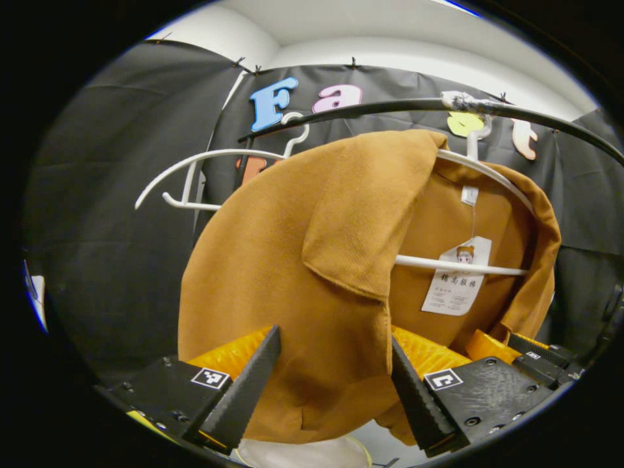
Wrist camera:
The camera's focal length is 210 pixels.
1. What's the camera's distance to the point at column 437, row 361 in cm?
6.8
2. Is the point at column 237, row 192 or is the point at column 405, row 173 the farther one from the camera?
point at column 237, row 192
3. Say how far the point at column 400, row 280 is from the point at column 405, row 173. Report lengths in cm.
9.5
4. Distance of the point at column 372, row 186 from the lens in cm?
9.6
5. I need the depth offset of the point at column 400, row 280 relative to the point at column 353, row 270, please. Report lengths in cm.
5.6
6. Estimate the distance from the camera to the point at column 188, row 149. Report lengths in cm.
73.0
